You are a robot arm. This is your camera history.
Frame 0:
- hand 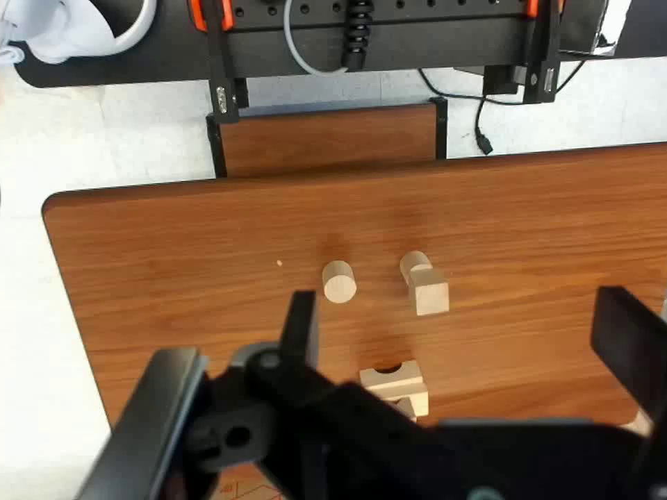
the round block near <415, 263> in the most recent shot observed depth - 0.464 metres
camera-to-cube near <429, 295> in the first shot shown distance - 0.433 metres
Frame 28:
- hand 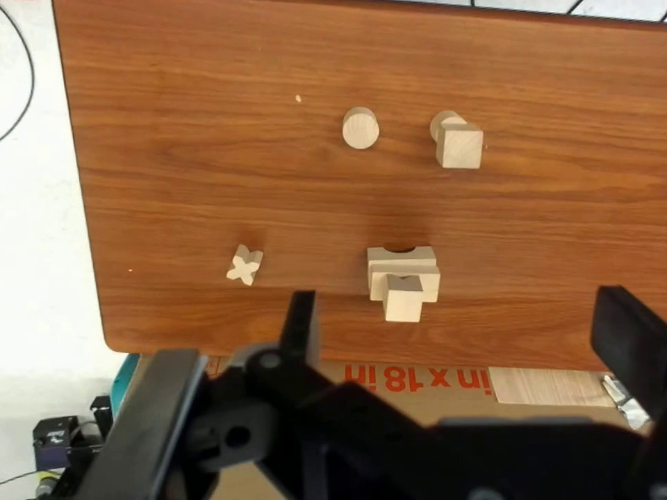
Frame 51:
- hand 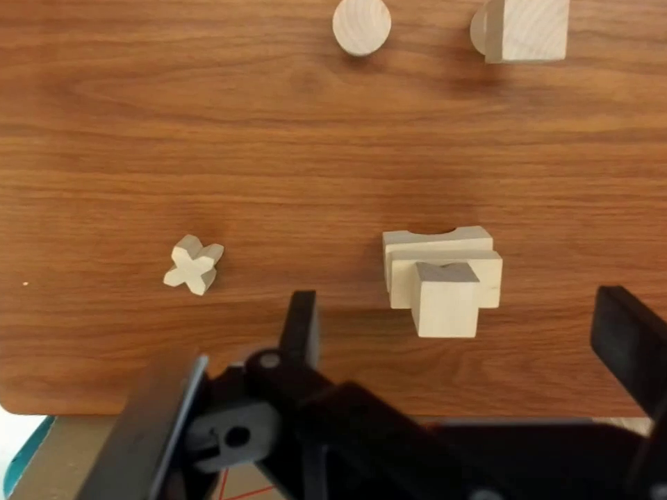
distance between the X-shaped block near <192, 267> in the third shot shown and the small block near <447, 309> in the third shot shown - 0.150 metres
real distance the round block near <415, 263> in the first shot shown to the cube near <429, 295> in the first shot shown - 0.042 metres
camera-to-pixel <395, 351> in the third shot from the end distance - 0.532 metres
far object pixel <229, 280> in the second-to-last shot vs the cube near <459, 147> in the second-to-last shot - pixel <229, 280> in the second-to-last shot
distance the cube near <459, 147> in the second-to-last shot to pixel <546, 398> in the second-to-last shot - 0.308 metres
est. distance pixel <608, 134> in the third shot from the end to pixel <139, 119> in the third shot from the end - 1.107 metres
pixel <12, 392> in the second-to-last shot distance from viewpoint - 1.565 metres
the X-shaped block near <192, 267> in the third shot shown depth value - 0.306 metres
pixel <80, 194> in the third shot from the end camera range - 0.454 metres
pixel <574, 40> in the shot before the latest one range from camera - 0.401 metres
